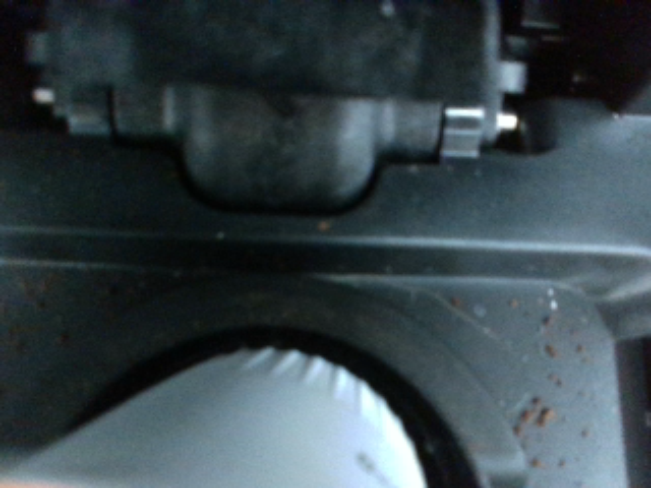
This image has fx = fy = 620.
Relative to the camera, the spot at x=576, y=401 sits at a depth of 79 millimeters.
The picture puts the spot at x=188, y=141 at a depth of 71 millimeters.
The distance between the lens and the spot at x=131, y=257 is 75 millimeters.
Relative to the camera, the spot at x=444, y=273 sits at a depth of 80 millimeters.
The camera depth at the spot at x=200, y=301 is 69 millimeters.
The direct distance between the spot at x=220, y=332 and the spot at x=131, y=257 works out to 16 millimeters.
